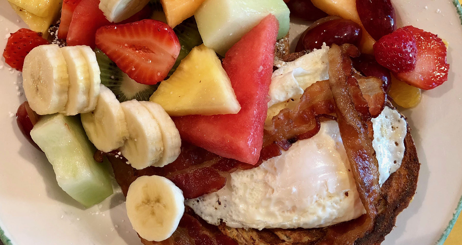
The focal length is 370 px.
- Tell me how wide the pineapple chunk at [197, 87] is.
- 3.5 centimetres
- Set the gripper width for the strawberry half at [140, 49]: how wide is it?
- 2.7 centimetres
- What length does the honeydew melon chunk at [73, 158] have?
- 4.6 centimetres
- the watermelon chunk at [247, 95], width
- 4.0 centimetres
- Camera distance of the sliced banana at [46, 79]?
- 15.5 centimetres
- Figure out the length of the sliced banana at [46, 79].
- 2.9 centimetres
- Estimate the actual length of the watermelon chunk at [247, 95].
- 6.4 centimetres
